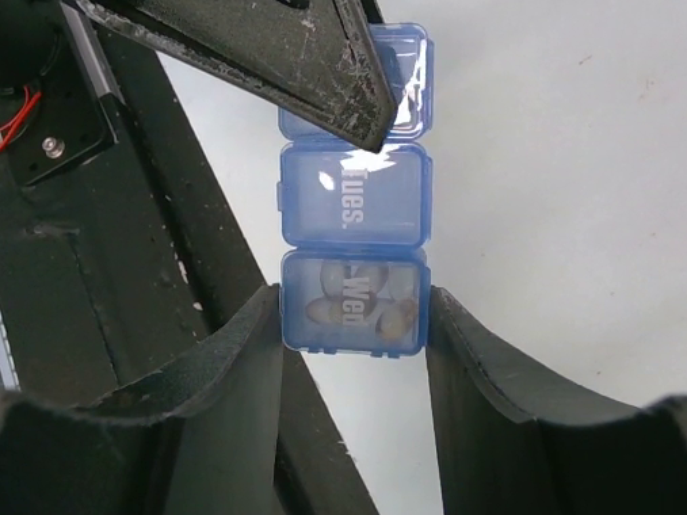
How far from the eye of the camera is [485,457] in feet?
0.248

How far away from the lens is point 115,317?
32.5 cm

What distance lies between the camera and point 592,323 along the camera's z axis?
0.910 feet

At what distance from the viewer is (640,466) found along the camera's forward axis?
4.0 centimetres

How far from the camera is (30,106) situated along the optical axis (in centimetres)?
36.9

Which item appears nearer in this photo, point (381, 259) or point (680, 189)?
point (381, 259)

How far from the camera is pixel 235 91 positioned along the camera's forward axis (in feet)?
1.177

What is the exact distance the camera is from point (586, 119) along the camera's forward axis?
307 millimetres

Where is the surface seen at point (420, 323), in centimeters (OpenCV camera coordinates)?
(2.0, 1.7, 13.6)

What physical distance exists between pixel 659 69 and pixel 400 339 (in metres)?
0.280

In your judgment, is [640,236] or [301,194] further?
[640,236]

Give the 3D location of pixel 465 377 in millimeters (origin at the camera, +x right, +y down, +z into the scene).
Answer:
(20, 20, 88)

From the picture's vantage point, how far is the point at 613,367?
10.61 inches

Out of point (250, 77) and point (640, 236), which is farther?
point (640, 236)

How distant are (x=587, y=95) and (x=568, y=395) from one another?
0.290m

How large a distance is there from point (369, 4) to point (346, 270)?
72 mm

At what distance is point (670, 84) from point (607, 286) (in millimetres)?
132

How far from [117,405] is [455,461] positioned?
2.43 inches

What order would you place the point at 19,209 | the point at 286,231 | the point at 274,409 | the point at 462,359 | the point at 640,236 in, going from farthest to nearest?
the point at 19,209 → the point at 640,236 → the point at 286,231 → the point at 274,409 → the point at 462,359

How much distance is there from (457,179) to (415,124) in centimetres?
18.4

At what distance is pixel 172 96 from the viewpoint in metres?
0.370

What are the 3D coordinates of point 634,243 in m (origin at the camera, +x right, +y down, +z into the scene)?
(0.160, -0.008, 0.283)

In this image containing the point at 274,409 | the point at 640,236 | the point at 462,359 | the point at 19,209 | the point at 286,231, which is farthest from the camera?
the point at 19,209
